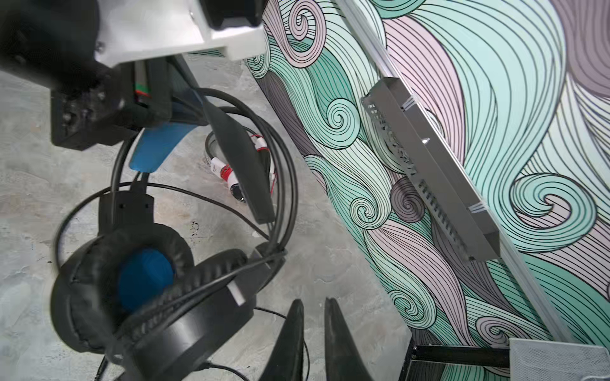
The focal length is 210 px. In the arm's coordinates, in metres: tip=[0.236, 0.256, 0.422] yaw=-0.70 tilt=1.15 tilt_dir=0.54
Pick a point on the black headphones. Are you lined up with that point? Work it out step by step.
Black headphones: pixel (159, 340)
Going straight down, the gripper lands at: (311, 309)
Offset right in the image: about -0.043 m
Offset up in the image: about -0.010 m
Image right, in the arm's axes = (cos(yaw), sin(yaw)) = (cos(-0.70), sin(-0.70)) = (0.765, -0.644)
Image up, in the arm's axes = (-sin(yaw), cos(yaw)) = (0.644, 0.765)
Move = offset right * image right + offset up * image up = -0.043 * (0.765, -0.644) + (-0.010) * (0.644, 0.765) = (-0.039, 0.020) m
Goal = tip + move = (0.236, 0.256) + (-0.039, 0.020) = (0.197, 0.276) m
Length of the move = sqrt((-0.039)^2 + 0.020^2) = 0.044 m
Lined up (within 0.02 m)? 0.044 >= 0.02, so no
